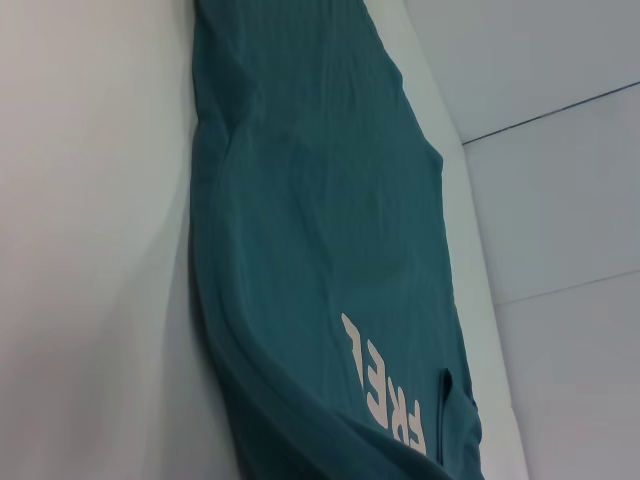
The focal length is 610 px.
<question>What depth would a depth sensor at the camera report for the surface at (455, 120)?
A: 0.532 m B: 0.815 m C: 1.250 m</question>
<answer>C</answer>
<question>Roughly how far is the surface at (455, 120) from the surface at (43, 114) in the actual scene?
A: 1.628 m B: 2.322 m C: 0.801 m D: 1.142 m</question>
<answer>D</answer>
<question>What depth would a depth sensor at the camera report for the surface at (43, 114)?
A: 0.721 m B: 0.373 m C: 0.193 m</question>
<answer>C</answer>
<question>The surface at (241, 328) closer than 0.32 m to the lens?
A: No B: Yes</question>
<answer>B</answer>
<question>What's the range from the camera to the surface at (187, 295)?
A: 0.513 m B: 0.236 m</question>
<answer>B</answer>
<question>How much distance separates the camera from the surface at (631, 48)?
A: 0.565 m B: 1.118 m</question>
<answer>B</answer>
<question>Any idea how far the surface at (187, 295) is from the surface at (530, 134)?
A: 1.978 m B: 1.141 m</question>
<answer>B</answer>
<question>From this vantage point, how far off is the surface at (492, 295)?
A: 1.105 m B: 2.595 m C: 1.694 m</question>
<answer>A</answer>
